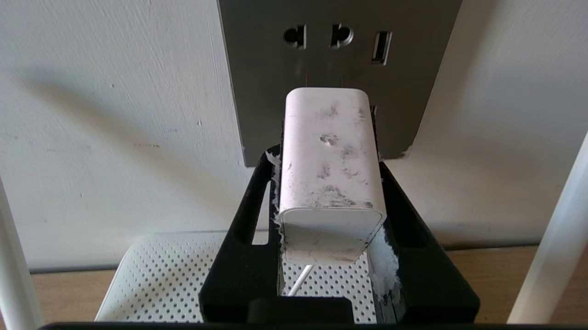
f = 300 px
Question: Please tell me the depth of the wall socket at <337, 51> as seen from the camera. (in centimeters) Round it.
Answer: 11 centimeters.

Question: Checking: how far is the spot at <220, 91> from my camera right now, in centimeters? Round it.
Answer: 13 centimeters.

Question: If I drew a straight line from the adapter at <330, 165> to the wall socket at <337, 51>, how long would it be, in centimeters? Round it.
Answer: 5 centimeters.

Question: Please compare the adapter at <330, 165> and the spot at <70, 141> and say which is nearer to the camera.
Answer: The adapter at <330, 165>.

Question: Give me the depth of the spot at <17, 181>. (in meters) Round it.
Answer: 0.17 meters.

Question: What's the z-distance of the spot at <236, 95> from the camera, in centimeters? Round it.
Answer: 13 centimeters.

